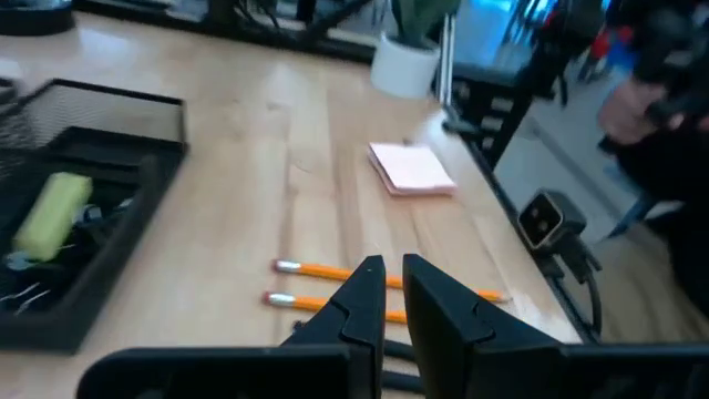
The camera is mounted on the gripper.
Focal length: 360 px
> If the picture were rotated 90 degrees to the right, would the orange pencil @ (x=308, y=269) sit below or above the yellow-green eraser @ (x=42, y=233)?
Below
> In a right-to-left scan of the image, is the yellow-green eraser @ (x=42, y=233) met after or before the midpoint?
After
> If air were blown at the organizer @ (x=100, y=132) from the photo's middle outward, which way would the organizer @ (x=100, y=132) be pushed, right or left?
Left
